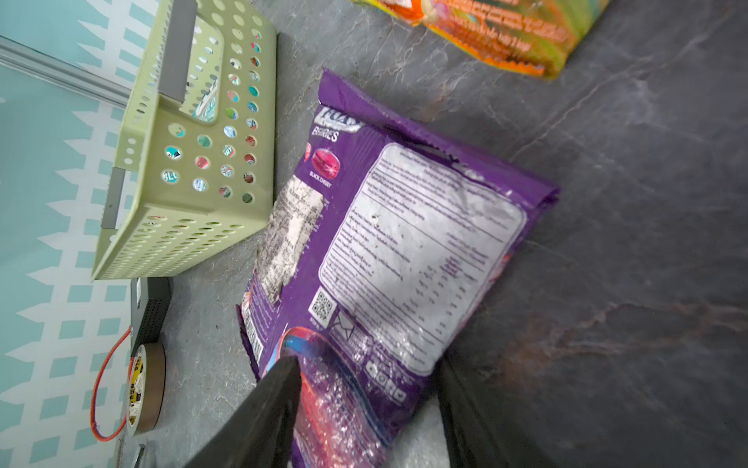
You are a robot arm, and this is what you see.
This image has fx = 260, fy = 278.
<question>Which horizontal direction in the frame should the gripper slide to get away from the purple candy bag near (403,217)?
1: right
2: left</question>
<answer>2: left</answer>
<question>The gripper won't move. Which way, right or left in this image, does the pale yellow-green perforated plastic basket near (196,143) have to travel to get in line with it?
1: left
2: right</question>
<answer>2: right</answer>
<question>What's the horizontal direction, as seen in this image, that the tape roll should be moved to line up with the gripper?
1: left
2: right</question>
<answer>2: right</answer>
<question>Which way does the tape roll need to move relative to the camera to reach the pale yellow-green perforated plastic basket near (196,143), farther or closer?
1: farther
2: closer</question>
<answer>2: closer</answer>
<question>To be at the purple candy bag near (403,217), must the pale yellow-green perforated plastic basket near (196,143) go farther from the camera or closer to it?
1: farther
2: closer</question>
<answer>2: closer</answer>
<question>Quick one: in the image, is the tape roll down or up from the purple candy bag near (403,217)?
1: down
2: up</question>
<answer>1: down</answer>
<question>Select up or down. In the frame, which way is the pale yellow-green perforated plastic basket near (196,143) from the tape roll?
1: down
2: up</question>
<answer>2: up</answer>
